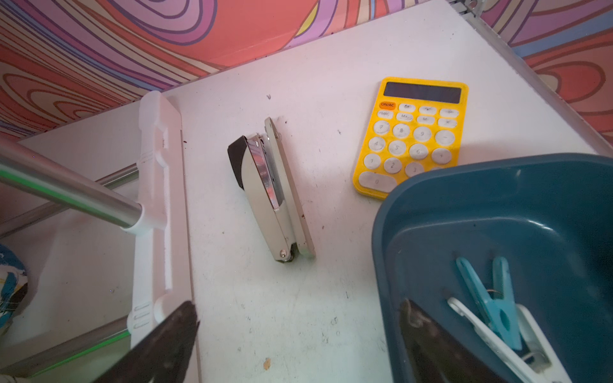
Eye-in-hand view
distance camera the yellow calculator at (413, 132)
(in centimeters) Roughly is fine. Number only.
22

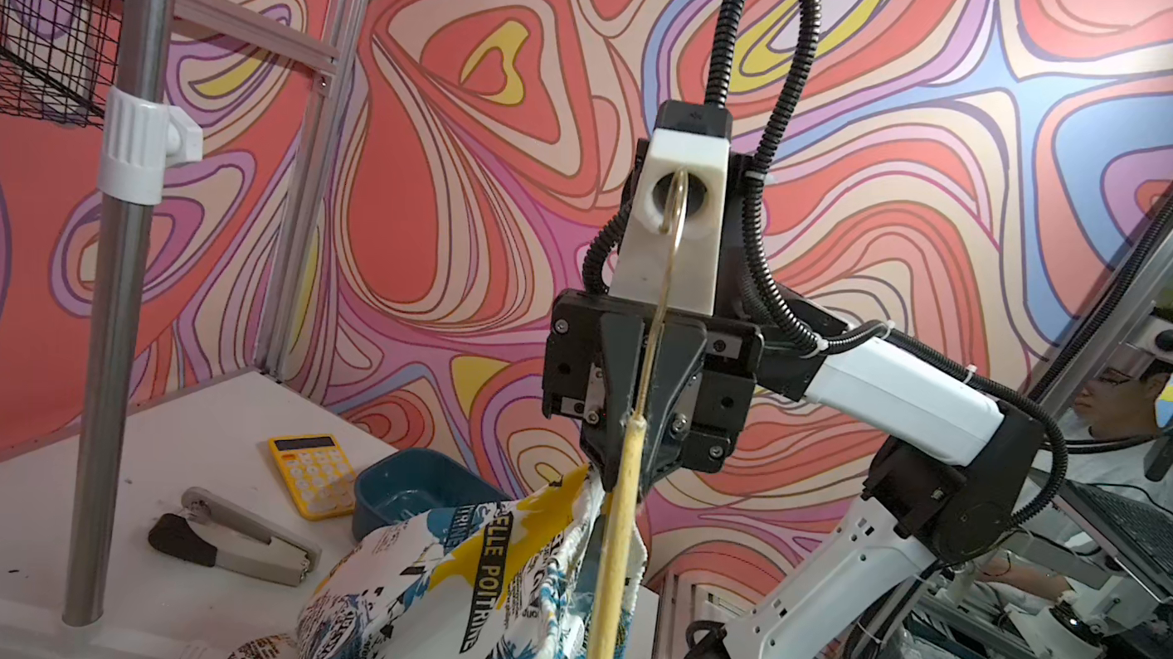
distance camera the blue bin at (416, 481)
(in centimeters) Roughly is fine. Number only.
77

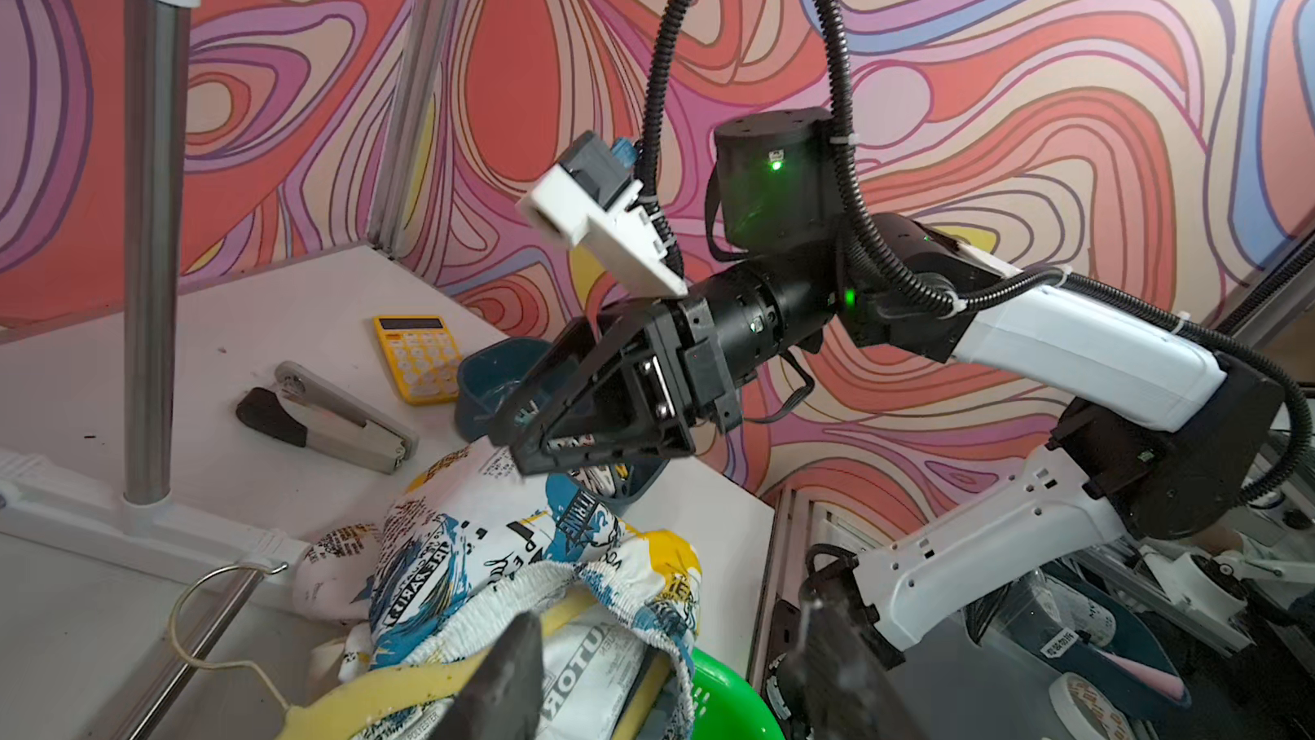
distance camera the yellow calculator at (418, 340)
(in centimeters) Roughly is fine. Number only.
69

